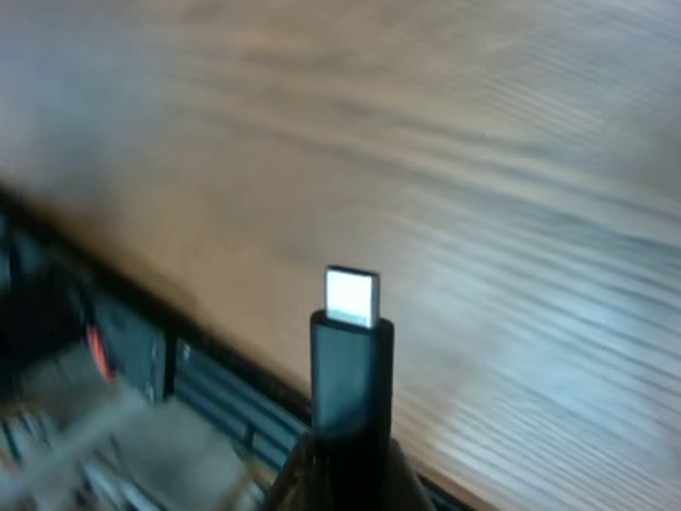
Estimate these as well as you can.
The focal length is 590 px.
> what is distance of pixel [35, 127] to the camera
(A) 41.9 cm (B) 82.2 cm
A
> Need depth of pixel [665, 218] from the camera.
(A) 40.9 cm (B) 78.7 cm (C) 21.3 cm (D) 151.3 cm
C
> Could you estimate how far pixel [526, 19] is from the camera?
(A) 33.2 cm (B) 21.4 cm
B
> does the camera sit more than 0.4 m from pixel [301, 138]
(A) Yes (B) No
B
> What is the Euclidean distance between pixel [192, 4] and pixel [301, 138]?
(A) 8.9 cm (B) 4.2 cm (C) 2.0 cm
A
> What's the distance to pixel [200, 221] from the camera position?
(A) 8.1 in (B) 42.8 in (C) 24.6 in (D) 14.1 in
D
